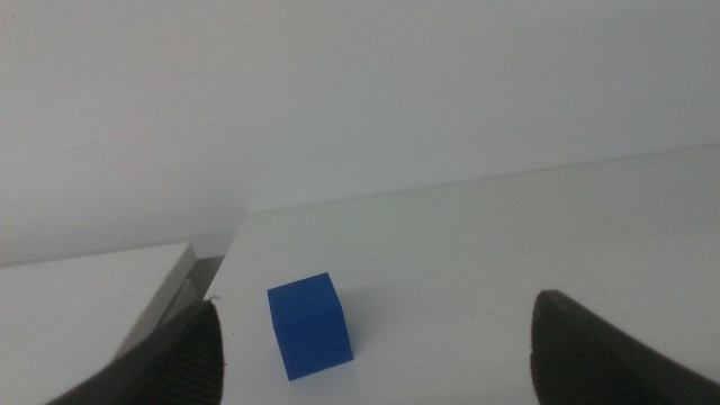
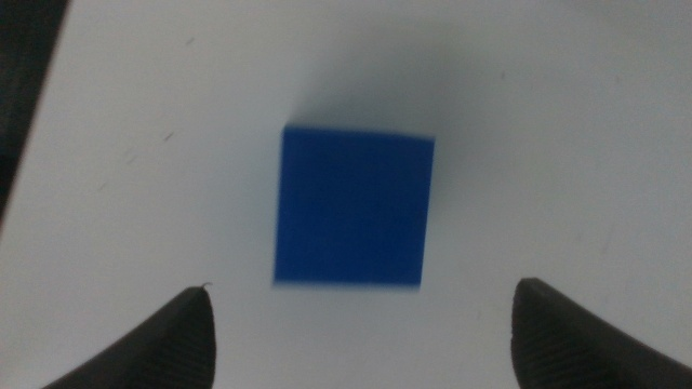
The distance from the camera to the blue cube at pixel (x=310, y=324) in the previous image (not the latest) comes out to 35.8 centimeters.
